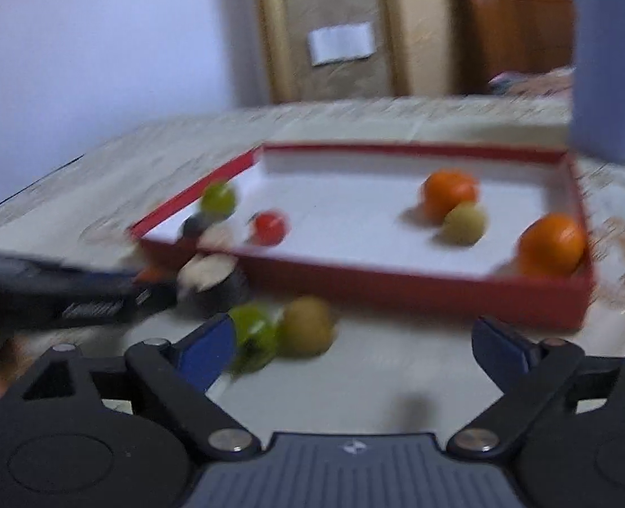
**How much is the distance from the spot at x=441, y=43 to the green tomato at pixel x=253, y=331 in mm? Roughly is fine. Just the number.**
1247

**How much is the distance from the spot at x=240, y=471 to the spot at x=482, y=72 in mm? Roughly is fine. Just the number.**
1315

**How much is the distance from the spot at x=107, y=35 to the spot at x=198, y=69 in mm? Roughly is fine. Just the number.**
278

**How much is the distance from the spot at x=242, y=195 to the spot at x=198, y=263 in mm? Roughly is fine. Just the number.**
172

**distance camera the green tomato at pixel x=253, y=331
[mm] Roughly is fine. Just the number.**
203

**Please compare the spot at x=198, y=69 and the spot at x=240, y=471 and say which is nearer to the camera.**
spot at x=240, y=471

